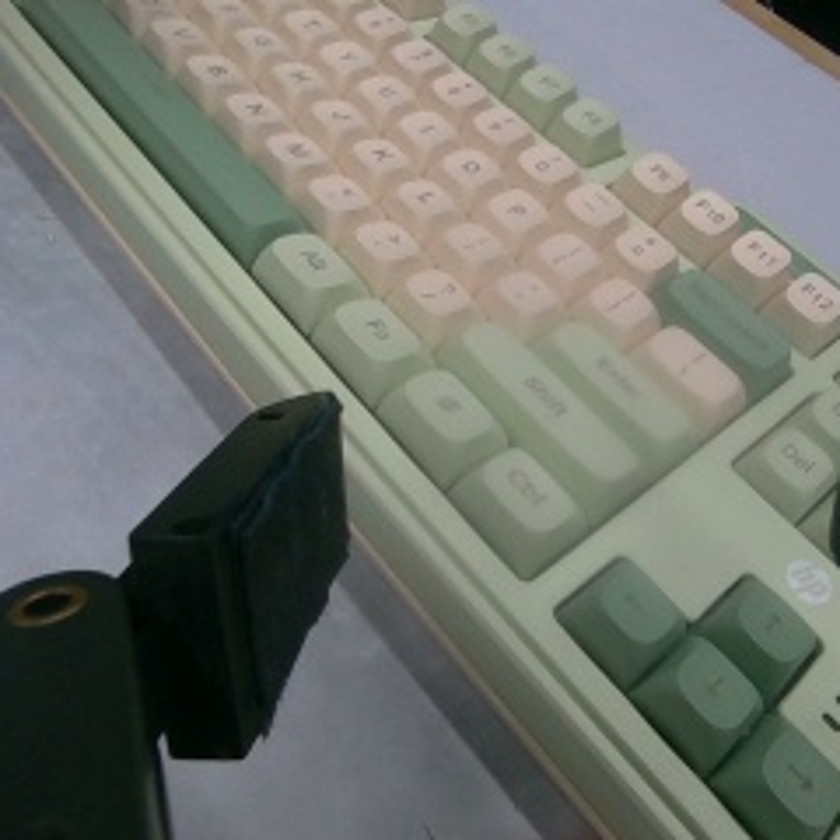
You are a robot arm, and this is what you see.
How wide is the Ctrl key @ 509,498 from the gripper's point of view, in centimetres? 2.2 centimeters.
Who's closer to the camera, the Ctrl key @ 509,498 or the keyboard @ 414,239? The Ctrl key.
